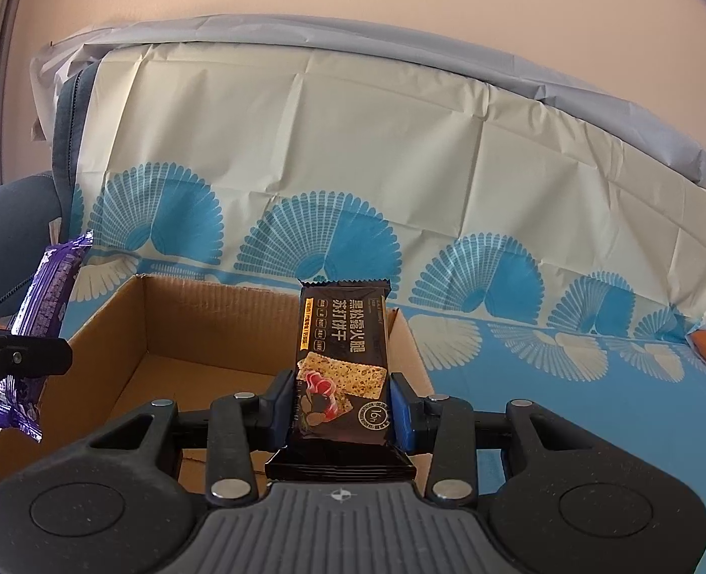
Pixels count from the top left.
Prompt: What is the distance between the camera and the broad black plastic-wrapped cracker packet at 344,357? Use cm.
Response: 14.6

Prompt: What distance is the spot at pixel 256,377 from the camera at? Use cm.
Response: 39.7

Prompt: Depth reading at the spot at pixel 236,259? Use cm.
Response: 59.1

Prompt: Tell me the distance from the viewpoint to the spot at pixel 643,421. Use cm.
Response: 44.7

Prompt: By how much does the camera's distance to the spot at pixel 320,197 exceed its distance to the spot at pixel 447,430? Use cm.
Response: 51.6

Prompt: How far from the camera would you say the spot at pixel 274,158 is? Use cm.
Response: 57.5

Prompt: From where this photo was taken, how far away is the spot at pixel 143,86? Use cm.
Response: 51.9

